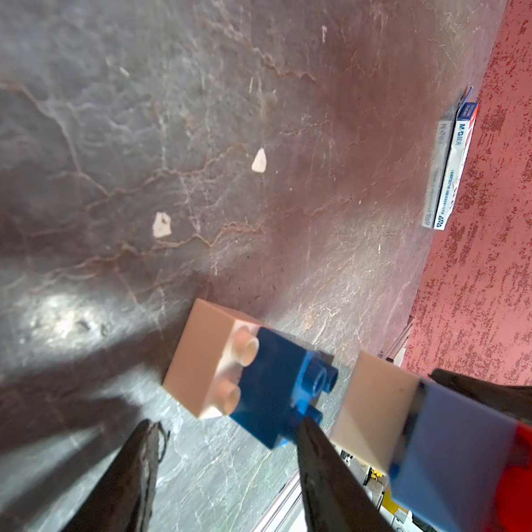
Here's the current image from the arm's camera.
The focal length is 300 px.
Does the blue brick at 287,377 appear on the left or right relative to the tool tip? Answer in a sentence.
Measured against the claw, the blue brick at 287,377 lies right.
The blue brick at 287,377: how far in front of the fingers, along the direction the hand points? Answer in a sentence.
Moving straight along its axis, the tool tip reaches the level of the blue brick at 287,377 after 1.1 cm.
